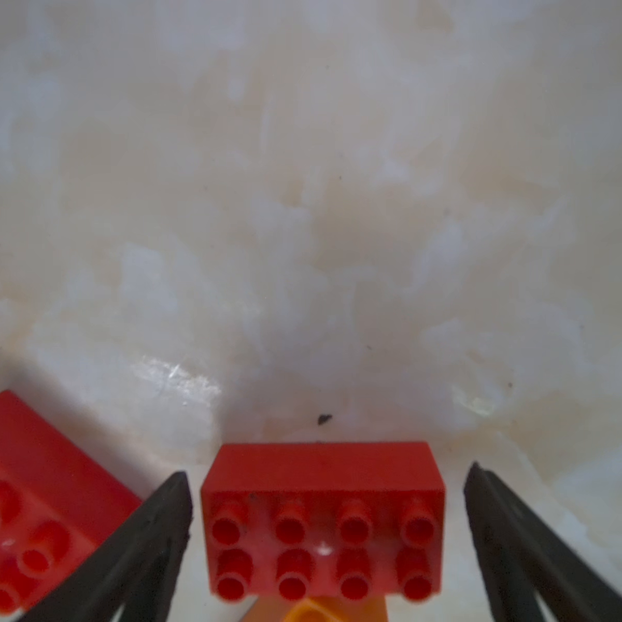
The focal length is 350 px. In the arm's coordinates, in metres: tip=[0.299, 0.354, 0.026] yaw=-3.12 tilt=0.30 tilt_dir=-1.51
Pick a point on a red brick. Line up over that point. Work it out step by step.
Red brick: pixel (323, 517)
Going straight down, the gripper lands at: (334, 500)
Error right in the picture: about -0.003 m
Error up in the picture: about 0.001 m
Picture right, in the arm's axes = (cos(yaw), sin(yaw)) = (cos(-3.12), sin(-3.12)) = (-1.000, -0.022)
Picture up, in the arm's axes = (-sin(yaw), cos(yaw)) = (0.022, -1.000)
Move = error right * picture right + error up * picture up = -0.003 * (-1.000, -0.022) + 0.001 * (0.022, -1.000) = (0.003, -0.001) m
New position = tip + move = (0.299, 0.354) + (0.003, -0.001) = (0.302, 0.353) m
Length of the move = sqrt(0.003^2 + (-0.001)^2) = 0.003 m
Lined up before the move (within 0.02 m)? 0.003 < 0.02, so yes
